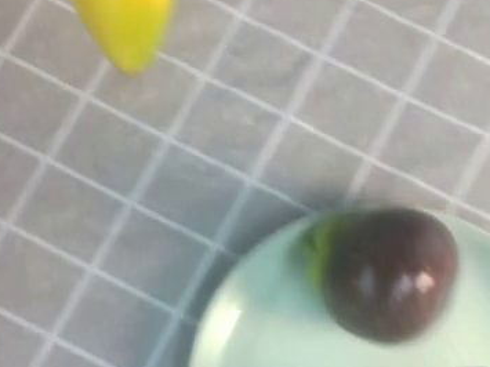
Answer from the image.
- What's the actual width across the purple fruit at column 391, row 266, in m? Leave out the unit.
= 0.06
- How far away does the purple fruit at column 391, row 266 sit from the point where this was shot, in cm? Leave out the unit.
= 37
